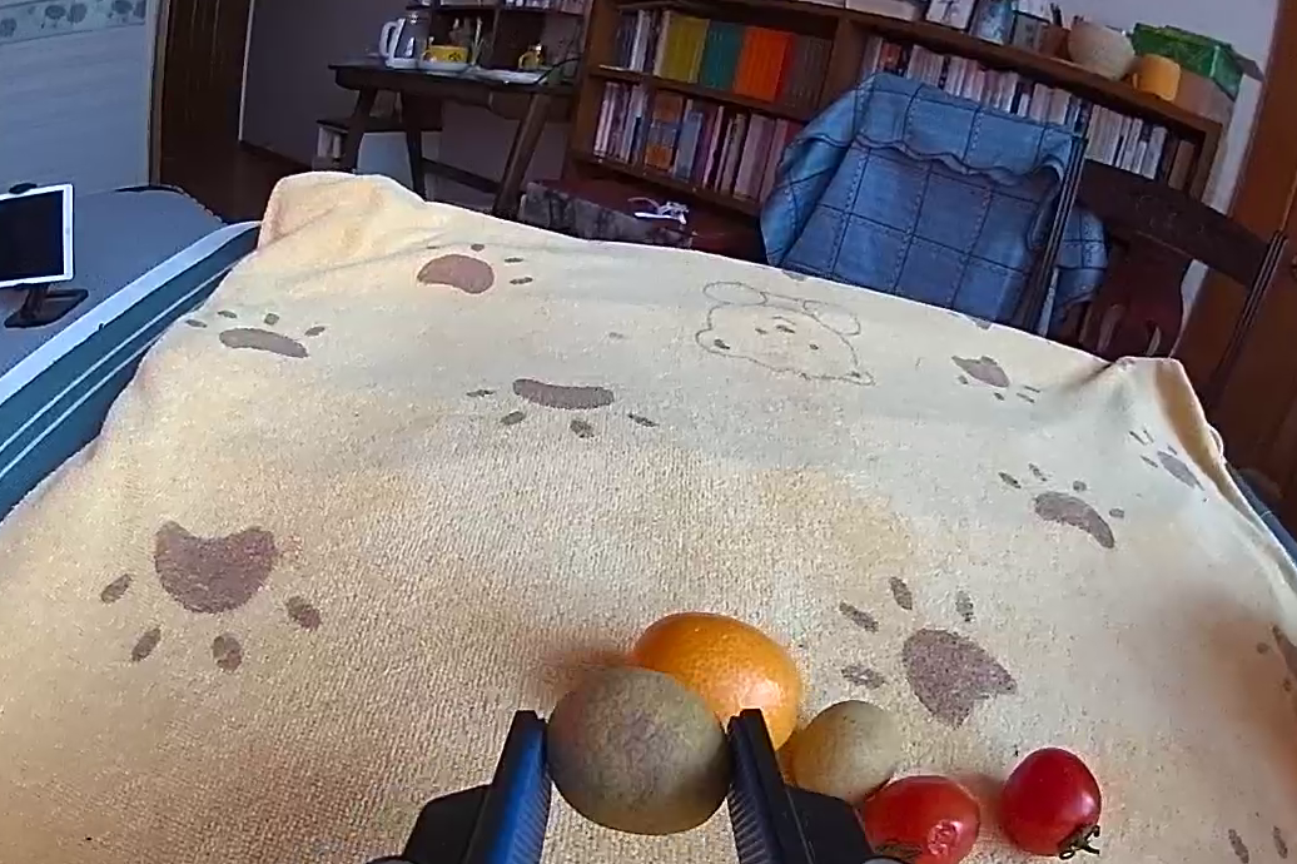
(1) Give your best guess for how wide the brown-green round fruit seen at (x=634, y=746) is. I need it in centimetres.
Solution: 3
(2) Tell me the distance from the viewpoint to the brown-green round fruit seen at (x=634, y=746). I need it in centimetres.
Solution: 11
